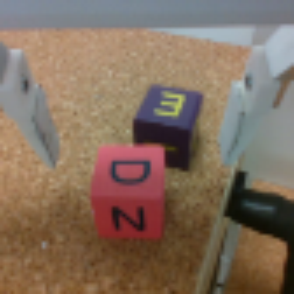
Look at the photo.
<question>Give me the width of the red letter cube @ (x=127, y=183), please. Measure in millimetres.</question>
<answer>33</answer>
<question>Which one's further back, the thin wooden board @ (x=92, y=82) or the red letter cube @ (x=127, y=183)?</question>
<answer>thin wooden board</answer>
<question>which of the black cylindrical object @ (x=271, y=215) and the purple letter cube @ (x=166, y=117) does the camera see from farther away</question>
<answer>black cylindrical object</answer>
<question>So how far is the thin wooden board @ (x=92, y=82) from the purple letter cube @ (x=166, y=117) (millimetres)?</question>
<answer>110</answer>
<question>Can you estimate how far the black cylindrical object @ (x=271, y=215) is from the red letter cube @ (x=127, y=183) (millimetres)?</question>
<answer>147</answer>
